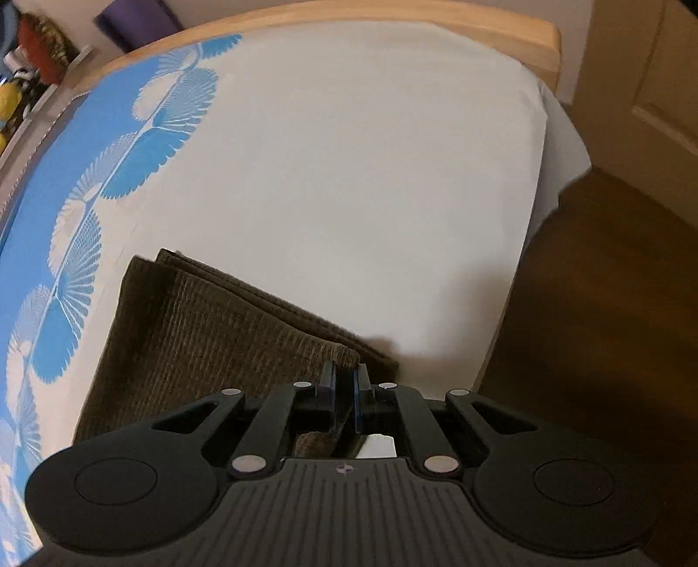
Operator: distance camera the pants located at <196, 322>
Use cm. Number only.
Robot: 22.8
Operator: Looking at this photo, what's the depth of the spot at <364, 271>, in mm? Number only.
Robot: 226
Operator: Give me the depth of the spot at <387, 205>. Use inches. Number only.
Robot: 9.3
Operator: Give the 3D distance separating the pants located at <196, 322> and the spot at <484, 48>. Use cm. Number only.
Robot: 39.0
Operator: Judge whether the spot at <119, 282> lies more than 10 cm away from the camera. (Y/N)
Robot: Y.
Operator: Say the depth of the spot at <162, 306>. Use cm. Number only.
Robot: 24.1
